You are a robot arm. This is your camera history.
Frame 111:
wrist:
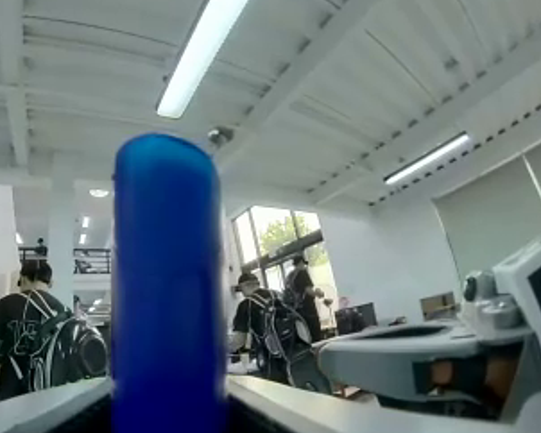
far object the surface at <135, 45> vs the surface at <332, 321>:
surface at <332, 321>
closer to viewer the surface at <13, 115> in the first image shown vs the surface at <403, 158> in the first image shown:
surface at <13, 115> in the first image shown
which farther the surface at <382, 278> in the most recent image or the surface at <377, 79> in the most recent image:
surface at <382, 278> in the most recent image
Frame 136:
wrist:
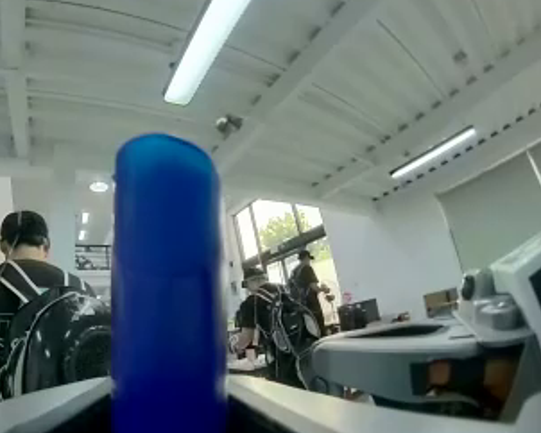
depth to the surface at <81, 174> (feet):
6.6
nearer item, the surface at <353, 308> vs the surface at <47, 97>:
surface at <47, 97>
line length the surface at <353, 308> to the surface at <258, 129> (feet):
12.4
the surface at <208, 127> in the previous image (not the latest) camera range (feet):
7.8
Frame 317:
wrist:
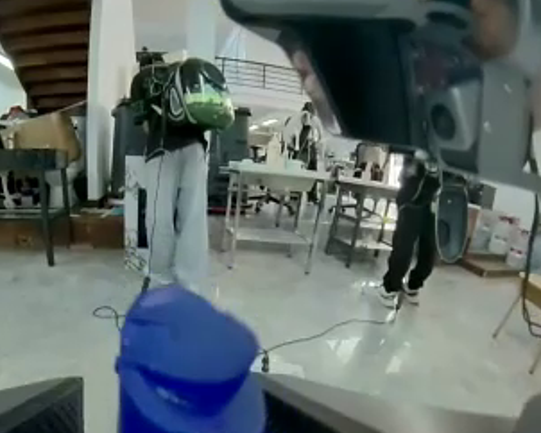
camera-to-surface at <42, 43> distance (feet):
7.0
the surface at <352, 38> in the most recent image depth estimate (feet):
0.4
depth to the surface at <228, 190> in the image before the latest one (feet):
10.1
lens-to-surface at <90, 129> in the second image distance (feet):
6.2
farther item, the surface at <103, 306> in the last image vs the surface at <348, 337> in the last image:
surface at <348, 337> in the last image
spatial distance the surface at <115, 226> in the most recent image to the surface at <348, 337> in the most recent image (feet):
6.0
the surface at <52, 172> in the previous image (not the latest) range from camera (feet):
5.7
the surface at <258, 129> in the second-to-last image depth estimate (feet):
7.7
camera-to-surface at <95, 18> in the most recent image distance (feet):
5.7
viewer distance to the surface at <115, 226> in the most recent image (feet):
6.3
